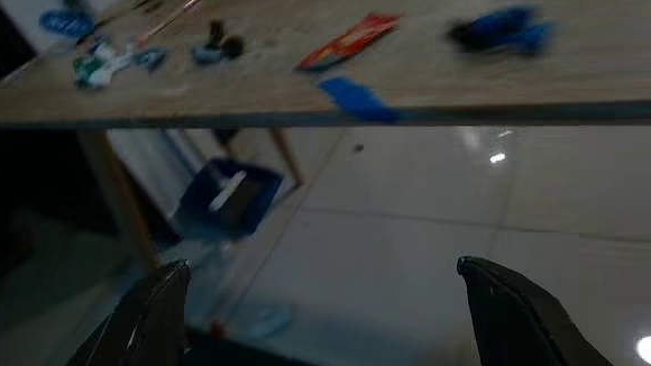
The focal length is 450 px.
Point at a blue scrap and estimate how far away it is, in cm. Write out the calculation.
Position in the image: (357, 100)
Endpoints: (350, 115), (368, 90)
Apparent size = sqrt((368 - 350)^2 + (115 - 90)^2) = 31 px
Real size: about 2.0 cm
Distance from the camera = focal length * real size / apparent size = 450 * 2.0 / 31 = 29.0 cm
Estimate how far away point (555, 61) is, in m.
0.236
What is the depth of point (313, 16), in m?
0.438
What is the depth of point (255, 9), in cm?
53.9
